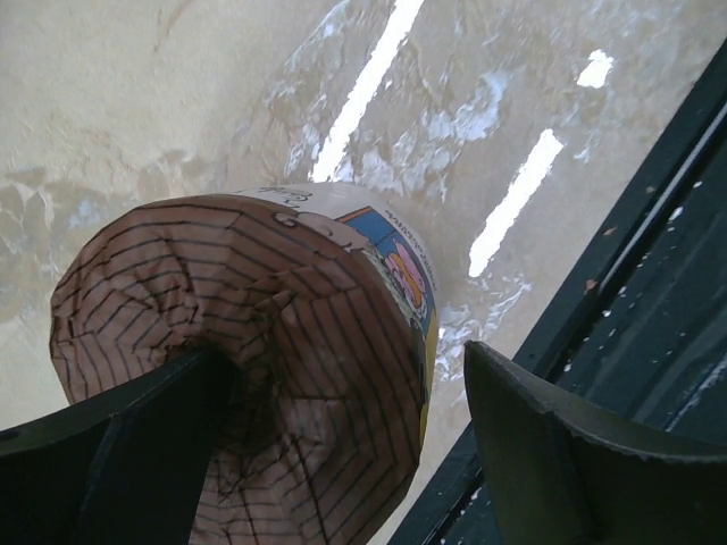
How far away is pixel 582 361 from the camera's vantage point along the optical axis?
231 millimetres

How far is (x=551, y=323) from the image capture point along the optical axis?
23.0 cm

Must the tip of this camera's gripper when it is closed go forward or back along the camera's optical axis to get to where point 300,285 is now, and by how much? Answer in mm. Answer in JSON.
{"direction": "back", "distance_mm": 33}

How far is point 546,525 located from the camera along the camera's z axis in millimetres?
78

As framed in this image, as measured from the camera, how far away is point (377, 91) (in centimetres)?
21.5

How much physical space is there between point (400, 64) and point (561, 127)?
83 millimetres

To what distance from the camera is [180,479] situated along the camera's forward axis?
0.335 ft

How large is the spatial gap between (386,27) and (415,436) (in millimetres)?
184

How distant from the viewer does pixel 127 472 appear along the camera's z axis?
7.9cm

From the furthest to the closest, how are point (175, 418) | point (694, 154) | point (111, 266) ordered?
point (694, 154)
point (111, 266)
point (175, 418)

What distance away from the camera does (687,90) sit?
20.3cm

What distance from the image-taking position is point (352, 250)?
122mm

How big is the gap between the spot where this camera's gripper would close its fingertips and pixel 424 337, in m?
0.027

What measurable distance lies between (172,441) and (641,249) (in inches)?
8.71

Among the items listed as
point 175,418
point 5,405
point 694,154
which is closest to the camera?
point 175,418

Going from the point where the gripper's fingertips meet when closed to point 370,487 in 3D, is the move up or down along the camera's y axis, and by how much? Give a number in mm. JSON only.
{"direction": "down", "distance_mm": 32}

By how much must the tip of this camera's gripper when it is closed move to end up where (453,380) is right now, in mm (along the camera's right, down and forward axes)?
(53, 33, 93)

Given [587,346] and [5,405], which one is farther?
[5,405]

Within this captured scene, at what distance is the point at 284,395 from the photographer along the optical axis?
0.387ft

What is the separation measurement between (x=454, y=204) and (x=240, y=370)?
141 millimetres

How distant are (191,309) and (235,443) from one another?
4.0 cm

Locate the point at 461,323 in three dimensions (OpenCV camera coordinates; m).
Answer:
(0.048, 0.025, 0.234)

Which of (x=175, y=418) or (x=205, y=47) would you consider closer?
(x=175, y=418)

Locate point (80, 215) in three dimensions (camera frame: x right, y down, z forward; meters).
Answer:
(-0.160, -0.034, 0.241)

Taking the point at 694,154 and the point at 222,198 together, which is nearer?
the point at 222,198

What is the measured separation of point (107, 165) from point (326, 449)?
20.4 centimetres

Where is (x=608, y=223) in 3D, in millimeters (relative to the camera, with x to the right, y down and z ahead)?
(118, -26, 218)
